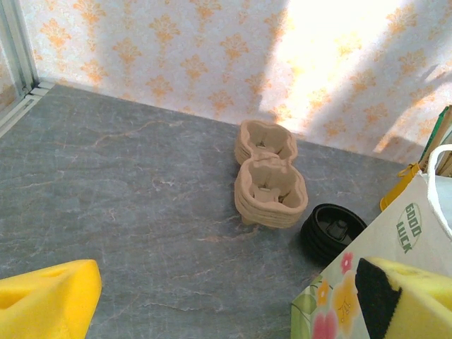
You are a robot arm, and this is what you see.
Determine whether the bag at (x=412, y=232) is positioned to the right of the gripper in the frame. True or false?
true
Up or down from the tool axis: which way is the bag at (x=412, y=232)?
down
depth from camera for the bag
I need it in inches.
7.5
